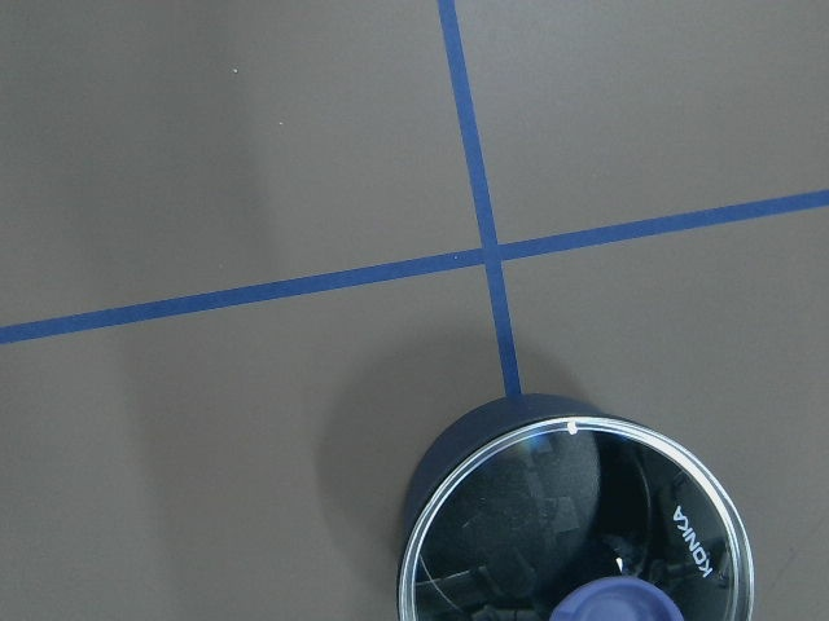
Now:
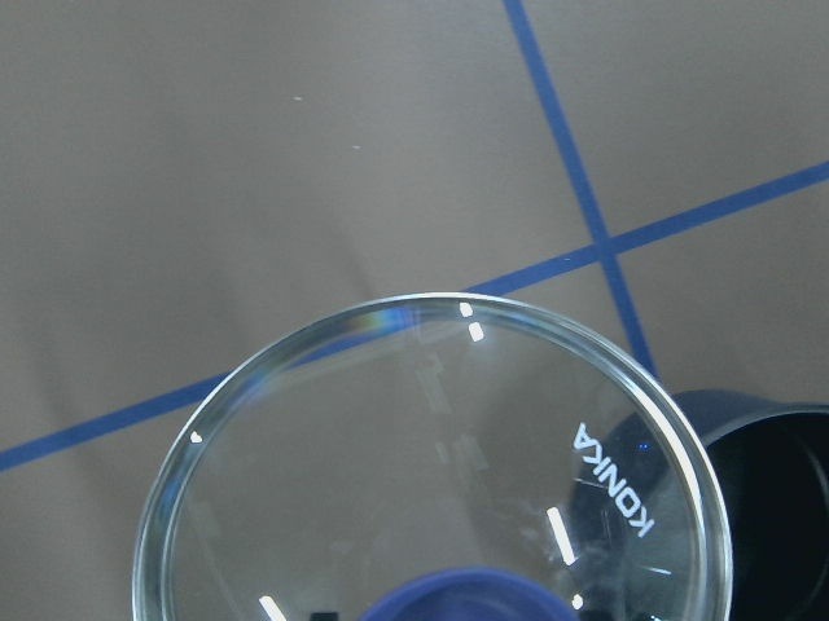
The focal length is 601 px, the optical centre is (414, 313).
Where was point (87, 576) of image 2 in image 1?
out of view
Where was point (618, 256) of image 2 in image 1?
[502, 263]
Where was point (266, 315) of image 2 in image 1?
[175, 258]
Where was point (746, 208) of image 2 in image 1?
[628, 240]
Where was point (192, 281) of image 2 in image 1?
[114, 217]
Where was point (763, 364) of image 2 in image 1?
[617, 383]
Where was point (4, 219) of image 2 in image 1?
out of view
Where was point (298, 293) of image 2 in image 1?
[207, 244]
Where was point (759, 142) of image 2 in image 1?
[651, 183]
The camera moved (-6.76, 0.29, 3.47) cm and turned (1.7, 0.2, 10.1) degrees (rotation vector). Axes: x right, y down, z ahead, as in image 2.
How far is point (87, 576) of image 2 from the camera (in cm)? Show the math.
Same point in image 1: out of view, so can't triangulate
Estimated depth ≈ 33.0 cm
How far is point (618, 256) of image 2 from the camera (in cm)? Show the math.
Same point in image 1: (502, 263)
Lens distortion: small
With the camera's turn undone = (502, 263) rotated by (-1.7, -0.2, -10.1) degrees = (491, 266)
Disparity in x = 491 - 618 = -127 px
Pixels from centre = 491 - 414 = 77 px
Depth = (focal length * move right - pixels from centre * move ahead) / disparity = (601 * (-6.76) - 77 * 3.47) / (-127) = (-4062.76 - 267.19) / (-127) = -4329.95 / (-127) = 34.1 cm
